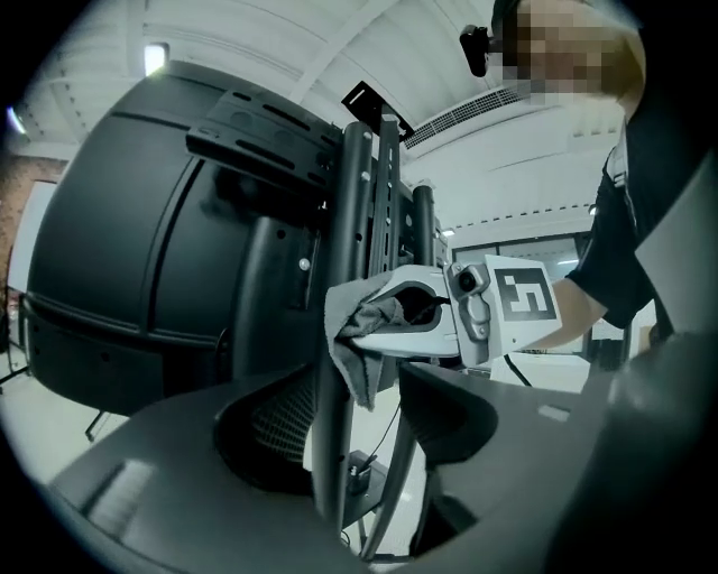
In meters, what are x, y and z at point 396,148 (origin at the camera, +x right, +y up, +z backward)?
(0.097, 0.352, -0.366)

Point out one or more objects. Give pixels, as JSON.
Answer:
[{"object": "TV stand pole", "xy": [327, 448]}]

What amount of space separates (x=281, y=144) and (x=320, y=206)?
10.7 cm

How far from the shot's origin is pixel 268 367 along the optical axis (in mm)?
209

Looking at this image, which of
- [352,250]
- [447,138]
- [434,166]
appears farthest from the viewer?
[434,166]

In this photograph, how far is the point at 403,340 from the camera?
0.137 m

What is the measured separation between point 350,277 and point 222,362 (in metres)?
0.216

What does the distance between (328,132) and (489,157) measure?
1.809m

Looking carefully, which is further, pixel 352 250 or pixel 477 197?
pixel 477 197

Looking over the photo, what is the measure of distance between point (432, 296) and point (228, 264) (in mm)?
272

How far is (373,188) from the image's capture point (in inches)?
11.72

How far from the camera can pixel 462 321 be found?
13.8cm

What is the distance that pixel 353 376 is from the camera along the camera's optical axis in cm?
13.6

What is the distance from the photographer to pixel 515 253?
2690 mm

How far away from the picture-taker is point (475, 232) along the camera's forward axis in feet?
10.056

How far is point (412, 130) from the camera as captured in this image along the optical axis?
18.19 inches

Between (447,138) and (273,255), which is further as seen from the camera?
(447,138)

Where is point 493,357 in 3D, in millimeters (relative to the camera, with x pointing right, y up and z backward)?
(114, -62, -115)
